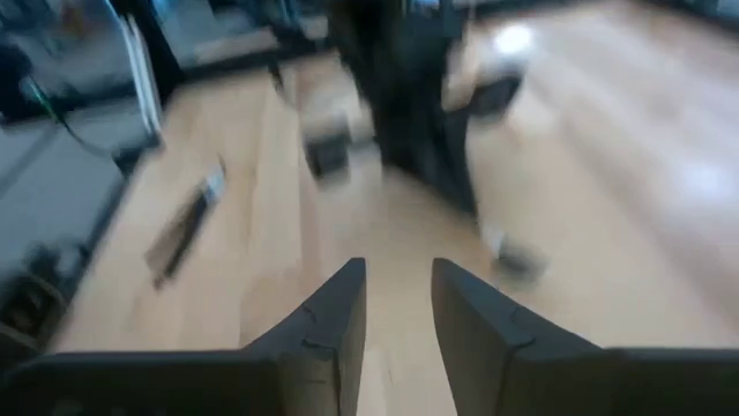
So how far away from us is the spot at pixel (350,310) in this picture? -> ~7.2 cm
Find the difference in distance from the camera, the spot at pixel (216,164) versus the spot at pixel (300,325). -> ~35.7 cm
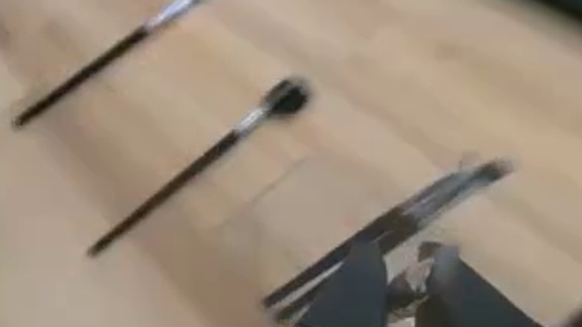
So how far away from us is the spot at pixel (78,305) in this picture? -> ~31.9 cm
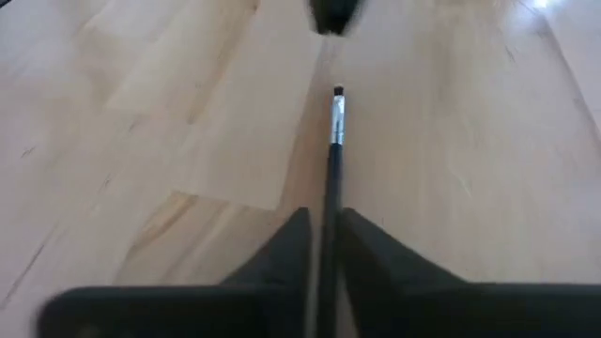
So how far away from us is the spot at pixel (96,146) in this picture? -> ~8.6 cm
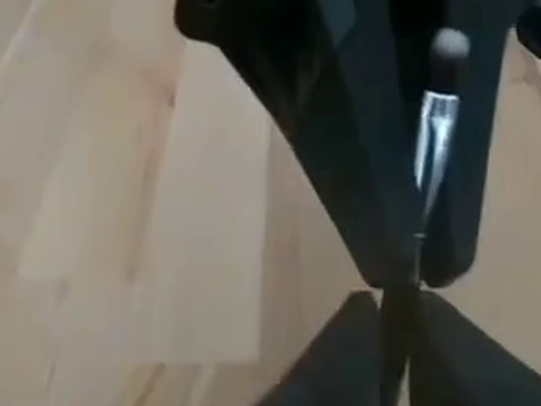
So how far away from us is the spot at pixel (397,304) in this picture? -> ~9.5 cm
